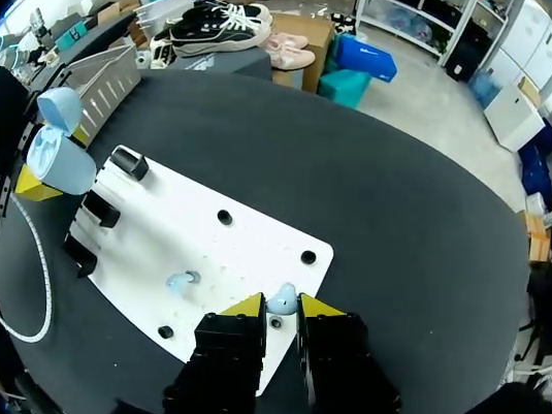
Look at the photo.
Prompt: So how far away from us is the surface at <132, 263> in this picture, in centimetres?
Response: 17.8 centimetres.

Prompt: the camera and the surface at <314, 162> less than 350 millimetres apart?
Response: Yes.

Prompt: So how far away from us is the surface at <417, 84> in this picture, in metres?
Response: 1.460 metres.

